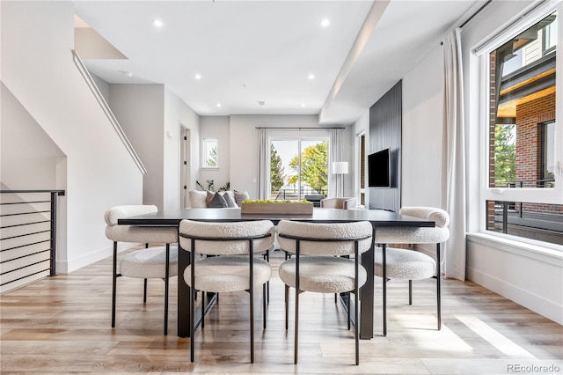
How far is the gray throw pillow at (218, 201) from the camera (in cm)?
458.6
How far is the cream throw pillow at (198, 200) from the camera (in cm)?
466.2
